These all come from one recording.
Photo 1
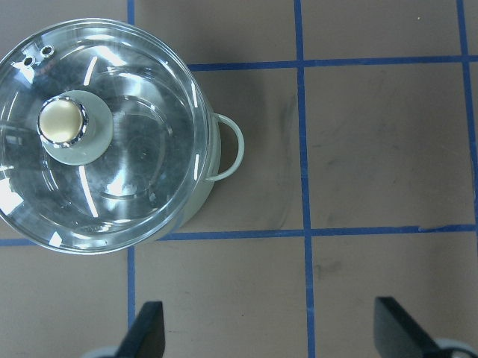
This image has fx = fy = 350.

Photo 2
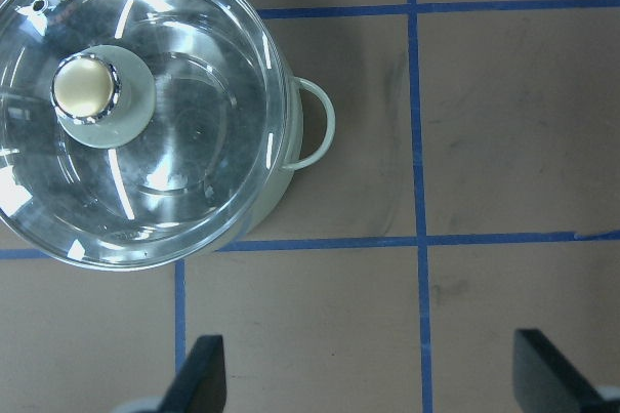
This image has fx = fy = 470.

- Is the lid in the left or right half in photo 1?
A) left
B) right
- A) left
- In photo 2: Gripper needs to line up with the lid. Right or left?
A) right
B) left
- B) left
